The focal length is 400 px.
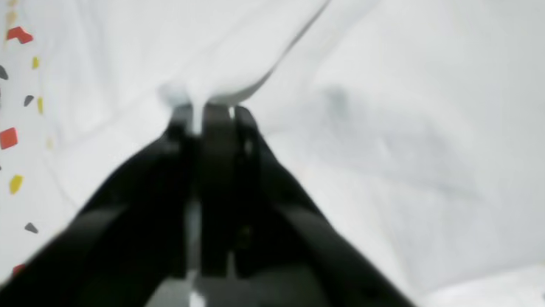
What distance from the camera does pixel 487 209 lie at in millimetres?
125

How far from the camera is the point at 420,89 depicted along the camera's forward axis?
14.0 cm

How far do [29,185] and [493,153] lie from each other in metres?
0.179

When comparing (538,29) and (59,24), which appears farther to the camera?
(59,24)

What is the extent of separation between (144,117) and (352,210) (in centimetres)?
9.0

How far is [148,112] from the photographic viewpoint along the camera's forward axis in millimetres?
163

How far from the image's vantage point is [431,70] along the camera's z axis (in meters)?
0.141

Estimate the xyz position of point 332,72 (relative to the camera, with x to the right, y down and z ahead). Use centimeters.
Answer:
(2.1, -2.9, 14.8)

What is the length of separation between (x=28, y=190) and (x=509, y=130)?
7.27 inches

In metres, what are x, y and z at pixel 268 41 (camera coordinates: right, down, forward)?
(-0.002, -0.043, 0.158)

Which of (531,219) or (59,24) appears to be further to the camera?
(59,24)

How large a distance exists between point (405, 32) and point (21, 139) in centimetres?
17.0

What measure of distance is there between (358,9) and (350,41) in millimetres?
13

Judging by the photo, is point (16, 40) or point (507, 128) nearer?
point (507, 128)

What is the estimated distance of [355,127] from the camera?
14.1 cm

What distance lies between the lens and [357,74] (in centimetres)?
14.6

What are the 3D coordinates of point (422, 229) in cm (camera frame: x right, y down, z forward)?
(4.4, 2.3, 12.7)

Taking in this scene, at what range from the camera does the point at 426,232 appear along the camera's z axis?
0.416 ft

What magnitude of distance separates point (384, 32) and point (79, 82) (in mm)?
131

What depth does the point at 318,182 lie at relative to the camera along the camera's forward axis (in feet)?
0.455

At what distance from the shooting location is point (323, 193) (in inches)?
5.39
